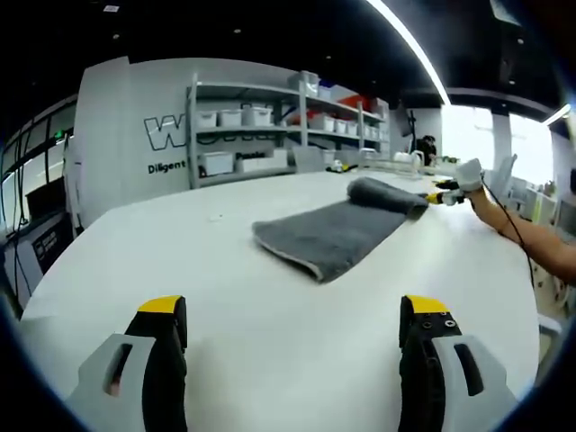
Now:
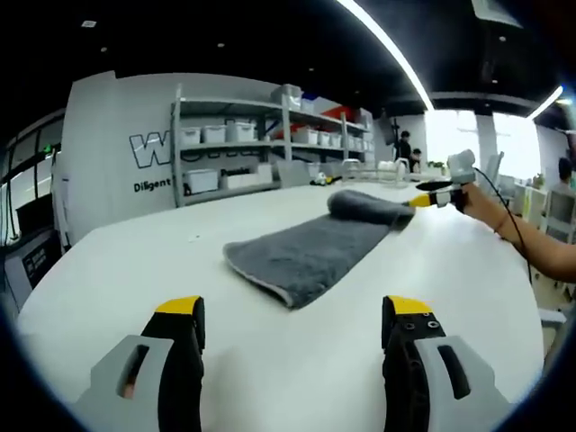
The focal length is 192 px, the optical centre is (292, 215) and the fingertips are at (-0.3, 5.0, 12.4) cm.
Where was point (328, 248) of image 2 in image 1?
[351, 231]
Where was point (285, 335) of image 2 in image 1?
[312, 308]
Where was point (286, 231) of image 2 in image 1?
[311, 213]
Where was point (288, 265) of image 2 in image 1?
[314, 244]
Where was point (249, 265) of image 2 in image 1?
[278, 242]
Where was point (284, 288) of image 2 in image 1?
[314, 263]
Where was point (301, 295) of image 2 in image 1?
[329, 270]
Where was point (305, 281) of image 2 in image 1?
[331, 258]
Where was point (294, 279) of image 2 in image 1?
[321, 256]
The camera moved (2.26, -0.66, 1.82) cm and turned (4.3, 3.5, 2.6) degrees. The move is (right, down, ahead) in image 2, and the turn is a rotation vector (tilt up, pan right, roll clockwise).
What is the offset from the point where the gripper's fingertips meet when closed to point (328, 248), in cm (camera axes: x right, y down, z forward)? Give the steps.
Same point in image 1: (351, 231)
Lens distortion: too large to triangulate
Depth ≈ 28.7 cm
Right of the camera ≈ 5.7 cm
Down from the camera ≈ 5.1 cm
Offset = (right, down, depth) − fingertips = (5.7, 5.1, 28.7) − (-0.3, 5.0, 12.4) = (6.0, 0.1, 16.3) cm
Between the fingers? no
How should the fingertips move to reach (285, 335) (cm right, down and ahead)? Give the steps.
Same point in image 1: (312, 308)
Lens distortion: too large to triangulate
Depth ≈ 13.7 cm
Right of the camera ≈ -0.5 cm
Down from the camera ≈ 10.0 cm
Offset = (right, down, depth) − fingertips = (-0.5, 10.0, 13.7) − (-0.3, 5.0, 12.4) = (-0.2, 5.0, 1.3) cm
Between the fingers? no
